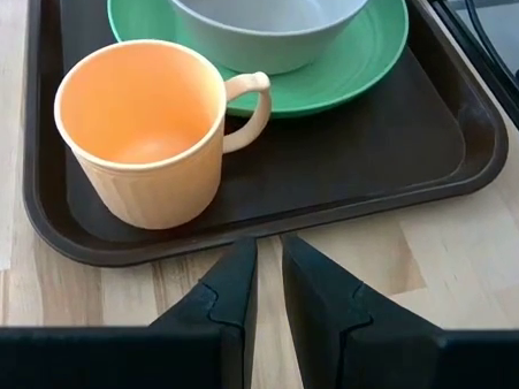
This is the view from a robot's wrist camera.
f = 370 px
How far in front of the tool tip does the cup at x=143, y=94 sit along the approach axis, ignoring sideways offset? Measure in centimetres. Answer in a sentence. Along the gripper's pointing direction, the cup at x=143, y=94 lies ahead of the fingertips by 14.0 centimetres.
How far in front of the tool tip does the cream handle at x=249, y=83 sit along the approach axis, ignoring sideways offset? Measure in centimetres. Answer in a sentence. Along the gripper's pointing direction, the cream handle at x=249, y=83 lies ahead of the fingertips by 12.8 centimetres.
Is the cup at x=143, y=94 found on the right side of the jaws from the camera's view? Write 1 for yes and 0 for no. 0
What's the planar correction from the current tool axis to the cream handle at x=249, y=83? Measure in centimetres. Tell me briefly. You'd move 0.5 centimetres left and 4.0 centimetres up.
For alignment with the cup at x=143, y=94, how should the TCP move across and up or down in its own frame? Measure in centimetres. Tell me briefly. Go 7.0 centimetres left and 3.2 centimetres up.
